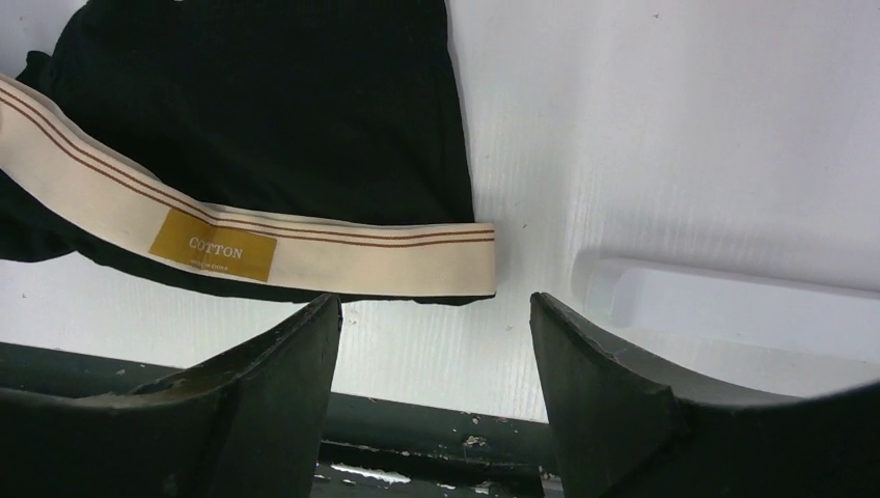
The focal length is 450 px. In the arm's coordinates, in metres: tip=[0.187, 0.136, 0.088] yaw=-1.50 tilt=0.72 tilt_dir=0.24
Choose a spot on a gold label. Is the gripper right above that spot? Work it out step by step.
Gold label: pixel (209, 248)
Going straight down, the gripper lands at: (454, 261)
Offset right in the picture ~ -0.120 m
Offset up in the picture ~ 0.005 m
Picture right, in the arm's axes = (cos(yaw), sin(yaw)) = (cos(-1.50), sin(-1.50)) = (0.071, -0.997)
Picture up, in the arm's axes = (-sin(yaw), cos(yaw)) = (0.997, 0.071)
Move = offset right * picture right + offset up * picture up = -0.120 * (0.071, -0.997) + 0.005 * (0.997, 0.071) = (-0.004, 0.120) m
Goal = tip + move = (0.187, 0.136) + (-0.004, 0.120) = (0.183, 0.256) m
Distance to move = sqrt((-0.004)**2 + 0.120**2) = 0.120 m
Lined up (within 0.02 m)? 0.120 >= 0.02, so no
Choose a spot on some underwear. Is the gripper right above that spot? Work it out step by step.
Underwear: pixel (234, 156)
Going straight down, the gripper lands at: (454, 261)
Offset right in the picture ~ -0.117 m
Offset up in the picture ~ 0.050 m
Picture right, in the arm's axes = (cos(yaw), sin(yaw)) = (cos(-1.50), sin(-1.50)) = (0.071, -0.997)
Picture up, in the arm's axes = (-sin(yaw), cos(yaw)) = (0.997, 0.071)
Move = offset right * picture right + offset up * picture up = -0.117 * (0.071, -0.997) + 0.050 * (0.997, 0.071) = (0.042, 0.120) m
Goal = tip + move = (0.187, 0.136) + (0.042, 0.120) = (0.229, 0.256) m
Distance to move = sqrt(0.042**2 + 0.120**2) = 0.127 m
Lined up (within 0.02 m)? 0.127 >= 0.02, so no
